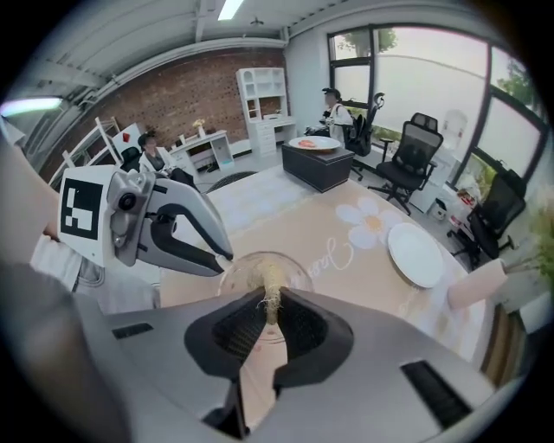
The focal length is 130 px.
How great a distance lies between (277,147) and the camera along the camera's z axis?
2.957 m

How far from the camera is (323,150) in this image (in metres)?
0.313

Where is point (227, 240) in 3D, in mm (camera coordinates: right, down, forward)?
(-48, 18, 132)

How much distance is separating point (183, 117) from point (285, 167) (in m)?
3.023

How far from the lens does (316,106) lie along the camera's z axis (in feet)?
6.681

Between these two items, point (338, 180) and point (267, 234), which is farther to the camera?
point (338, 180)

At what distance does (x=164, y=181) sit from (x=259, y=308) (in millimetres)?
148

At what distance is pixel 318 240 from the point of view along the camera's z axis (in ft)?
0.820

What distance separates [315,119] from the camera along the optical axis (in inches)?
87.95

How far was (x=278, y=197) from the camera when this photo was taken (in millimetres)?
357

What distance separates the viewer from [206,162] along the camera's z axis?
2552 mm

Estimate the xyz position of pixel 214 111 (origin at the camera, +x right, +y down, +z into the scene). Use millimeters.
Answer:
(-1229, -2354, 2073)

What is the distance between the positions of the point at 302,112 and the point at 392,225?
3.305 m

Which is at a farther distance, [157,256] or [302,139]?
[302,139]

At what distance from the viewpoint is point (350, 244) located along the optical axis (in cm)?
23.4

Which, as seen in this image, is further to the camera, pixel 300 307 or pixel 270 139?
pixel 270 139

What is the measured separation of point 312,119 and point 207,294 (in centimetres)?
329.3

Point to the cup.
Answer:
[260,272]
